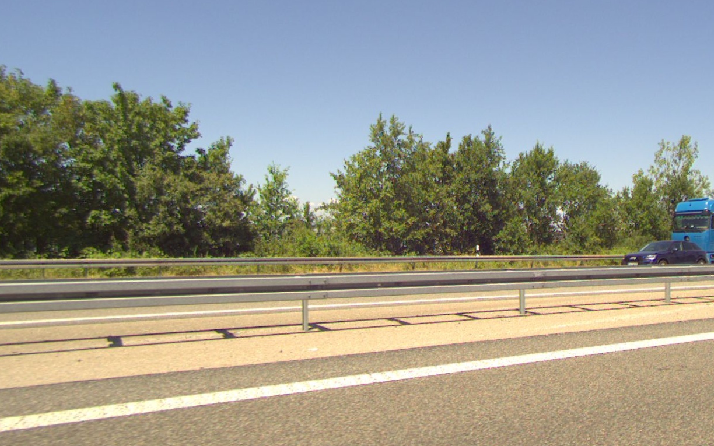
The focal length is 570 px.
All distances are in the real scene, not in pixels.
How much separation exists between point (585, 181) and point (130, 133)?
1248 inches

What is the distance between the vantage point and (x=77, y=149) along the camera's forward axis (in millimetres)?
27658

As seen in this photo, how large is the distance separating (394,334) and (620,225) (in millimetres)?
40844

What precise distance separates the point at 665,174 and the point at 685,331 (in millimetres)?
47011

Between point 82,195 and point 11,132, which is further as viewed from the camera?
point 82,195

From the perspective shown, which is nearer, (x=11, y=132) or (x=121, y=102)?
(x=11, y=132)

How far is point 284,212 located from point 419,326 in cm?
2930

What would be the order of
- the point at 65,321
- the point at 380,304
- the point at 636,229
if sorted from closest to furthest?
the point at 65,321 → the point at 380,304 → the point at 636,229

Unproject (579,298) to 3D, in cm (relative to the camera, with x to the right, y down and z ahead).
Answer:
(450, 147, 1119)

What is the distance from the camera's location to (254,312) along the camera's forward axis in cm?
948

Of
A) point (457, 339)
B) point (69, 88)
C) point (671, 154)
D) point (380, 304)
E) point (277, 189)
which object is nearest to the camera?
point (457, 339)

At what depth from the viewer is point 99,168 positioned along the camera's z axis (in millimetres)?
27362

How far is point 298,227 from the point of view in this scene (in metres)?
31.5

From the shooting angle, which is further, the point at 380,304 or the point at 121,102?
the point at 121,102

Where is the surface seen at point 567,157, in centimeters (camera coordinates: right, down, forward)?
(1722, -514, 4543)

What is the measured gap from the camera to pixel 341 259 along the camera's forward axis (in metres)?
30.0

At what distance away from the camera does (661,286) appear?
13.8 meters

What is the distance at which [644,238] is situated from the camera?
1610 inches

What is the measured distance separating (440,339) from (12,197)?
24.6 meters

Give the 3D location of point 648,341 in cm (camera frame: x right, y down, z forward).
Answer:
(374, 146, 699)

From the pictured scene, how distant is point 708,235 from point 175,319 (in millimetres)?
31451

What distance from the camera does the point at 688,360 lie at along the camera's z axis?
20.0 ft

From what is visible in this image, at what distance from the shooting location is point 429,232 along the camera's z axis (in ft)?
122
